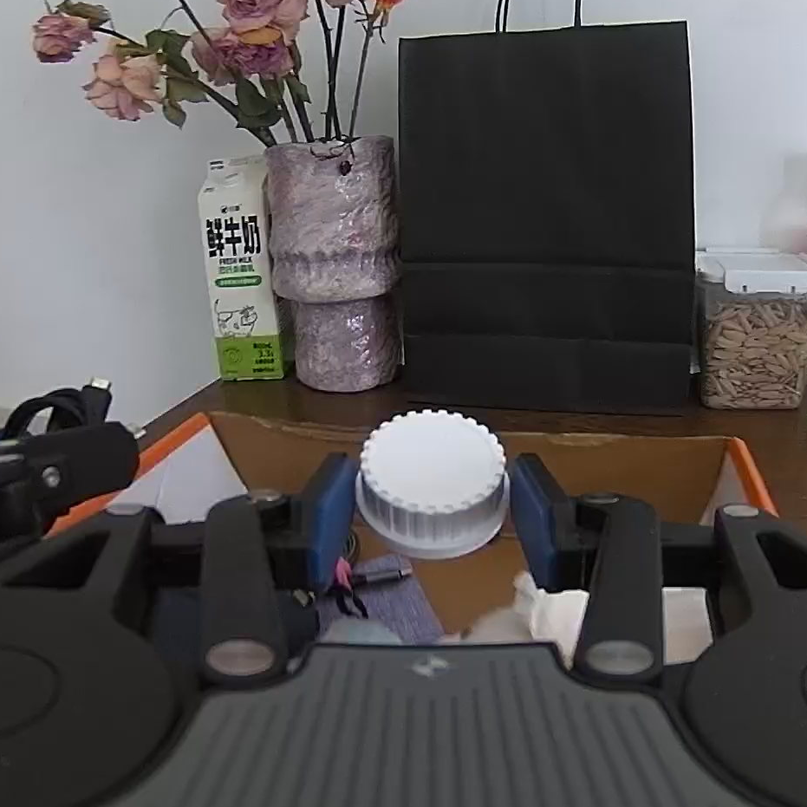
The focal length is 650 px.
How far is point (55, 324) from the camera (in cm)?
87.7
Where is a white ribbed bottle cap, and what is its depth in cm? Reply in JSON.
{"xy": [433, 485], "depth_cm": 13.7}
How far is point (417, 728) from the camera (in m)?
0.047
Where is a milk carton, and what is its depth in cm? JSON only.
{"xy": [246, 317], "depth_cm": 64.9}
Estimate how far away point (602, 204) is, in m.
0.501
